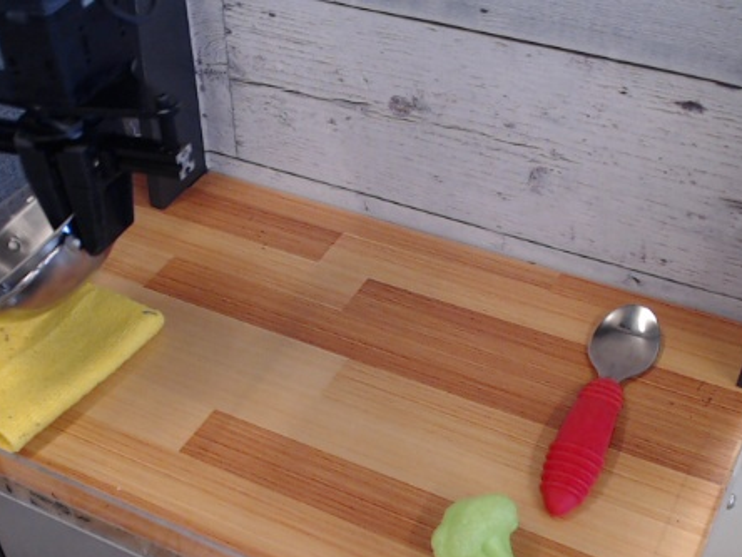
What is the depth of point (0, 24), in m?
0.363
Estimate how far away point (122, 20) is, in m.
0.394
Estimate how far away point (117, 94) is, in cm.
38.4
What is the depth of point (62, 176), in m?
0.412
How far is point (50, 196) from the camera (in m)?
0.411
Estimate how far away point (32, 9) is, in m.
0.348
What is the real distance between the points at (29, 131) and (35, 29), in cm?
4.9
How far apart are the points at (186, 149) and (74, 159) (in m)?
0.044
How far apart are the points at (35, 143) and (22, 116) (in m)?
0.013
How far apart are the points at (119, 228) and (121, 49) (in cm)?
7.2
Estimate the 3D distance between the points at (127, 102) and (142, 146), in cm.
1.8
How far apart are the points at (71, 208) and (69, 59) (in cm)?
7.0
